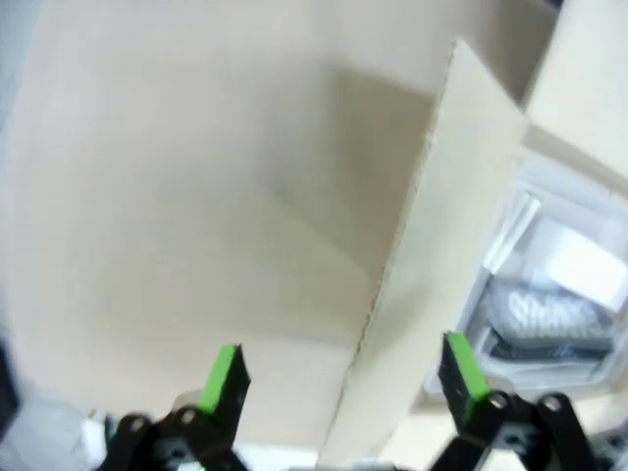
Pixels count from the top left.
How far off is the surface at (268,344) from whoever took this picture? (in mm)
347 mm
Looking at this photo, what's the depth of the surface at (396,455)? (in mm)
297 mm
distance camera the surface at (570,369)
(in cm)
29.3 cm
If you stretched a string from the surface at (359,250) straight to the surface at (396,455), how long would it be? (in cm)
20.6 cm
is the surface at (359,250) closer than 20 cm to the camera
No
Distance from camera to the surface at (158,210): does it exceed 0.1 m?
Yes
